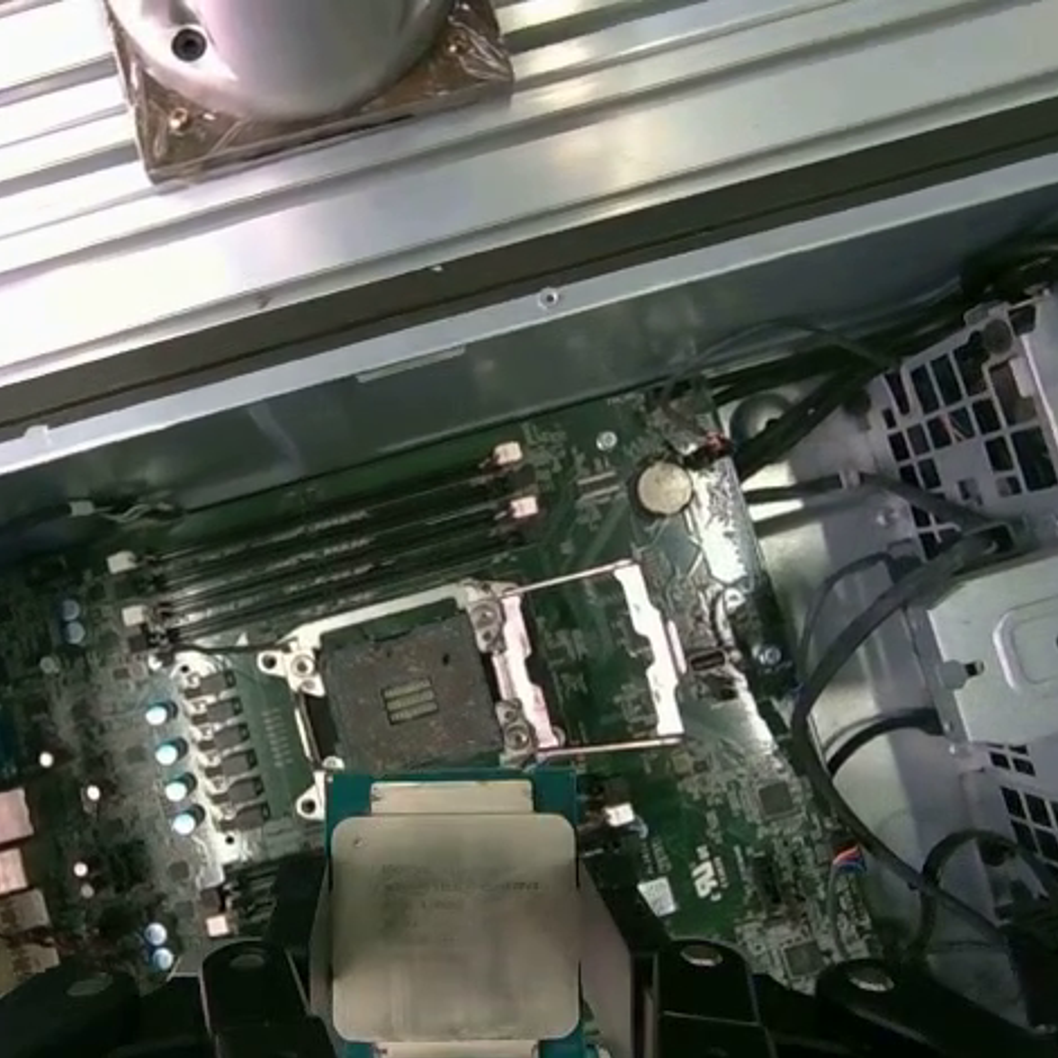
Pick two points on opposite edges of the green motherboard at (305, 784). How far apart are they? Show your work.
Physical size ≈ 28.7 cm
Edge pixels: (25, 850), (790, 672)
Apparent size = √((790 - 25)² + (850 - 672)²) = 785 px
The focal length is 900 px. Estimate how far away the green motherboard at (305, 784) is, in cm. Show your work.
Distance = focal length × physical size / apparent size = 900 × 28.7 / 785 = 32.9 cm
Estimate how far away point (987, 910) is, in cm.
34.0
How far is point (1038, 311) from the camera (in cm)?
26.2
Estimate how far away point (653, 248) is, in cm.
19.5
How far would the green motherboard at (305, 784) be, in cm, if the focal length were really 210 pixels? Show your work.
Distance = focal length × physical size / apparent size = 210 × 28.7 / 785 = 7.7 cm
